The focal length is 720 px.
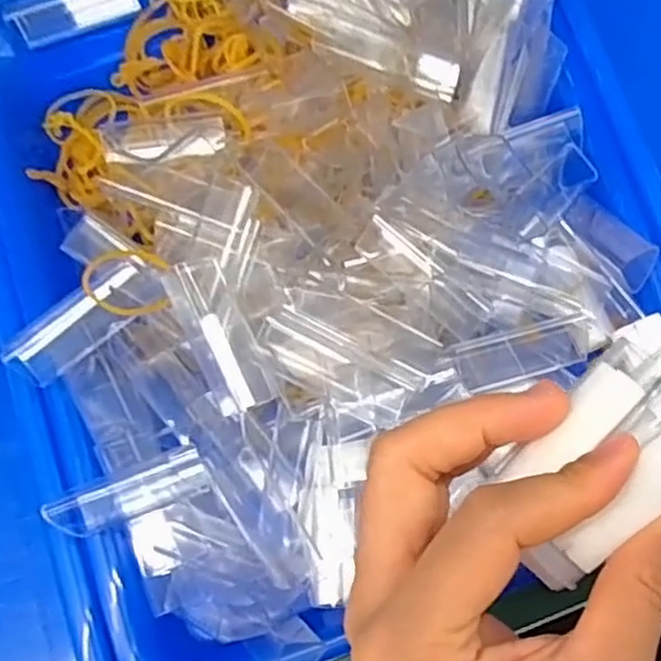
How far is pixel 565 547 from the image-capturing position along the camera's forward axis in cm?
17.5

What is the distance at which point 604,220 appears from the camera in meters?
0.287

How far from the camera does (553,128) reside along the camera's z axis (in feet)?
0.998

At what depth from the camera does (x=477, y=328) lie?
0.907 ft

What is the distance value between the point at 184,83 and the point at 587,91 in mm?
175

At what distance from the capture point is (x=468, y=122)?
314mm

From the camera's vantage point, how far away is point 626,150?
0.962 feet

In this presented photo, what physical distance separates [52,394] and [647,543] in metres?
0.229

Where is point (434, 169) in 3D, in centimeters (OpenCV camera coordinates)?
(4.7, -6.7, 31.3)

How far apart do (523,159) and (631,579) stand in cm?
19.8

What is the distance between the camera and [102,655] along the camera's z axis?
10.77 inches

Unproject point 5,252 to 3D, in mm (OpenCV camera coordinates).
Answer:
(-121, -27, 326)

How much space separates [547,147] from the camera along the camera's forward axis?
304 mm

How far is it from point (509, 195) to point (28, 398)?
206 mm

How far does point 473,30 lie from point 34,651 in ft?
1.015

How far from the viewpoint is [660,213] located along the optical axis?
282 millimetres

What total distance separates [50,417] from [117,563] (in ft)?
0.202

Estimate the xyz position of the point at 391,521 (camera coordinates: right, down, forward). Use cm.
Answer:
(1.6, 4.8, 17.7)
